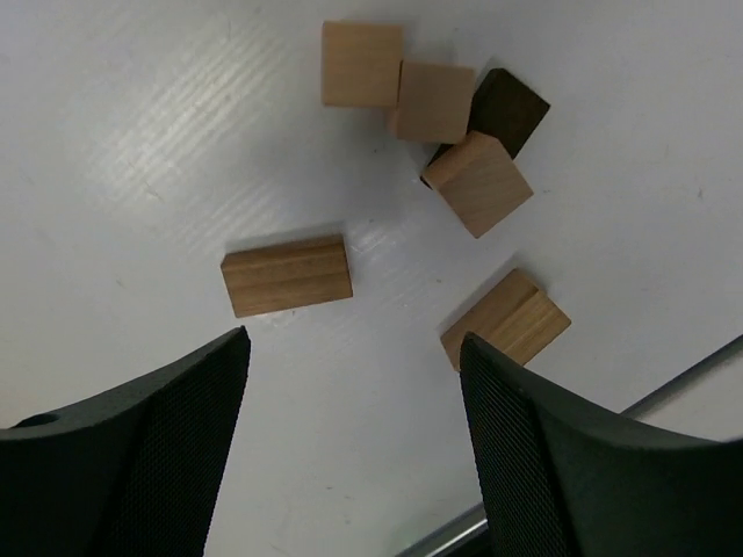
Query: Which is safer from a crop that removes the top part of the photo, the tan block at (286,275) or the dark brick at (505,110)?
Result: the tan block
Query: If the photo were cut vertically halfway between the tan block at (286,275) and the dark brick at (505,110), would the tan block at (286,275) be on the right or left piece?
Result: left
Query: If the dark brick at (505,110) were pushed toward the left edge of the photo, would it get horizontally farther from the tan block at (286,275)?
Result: no
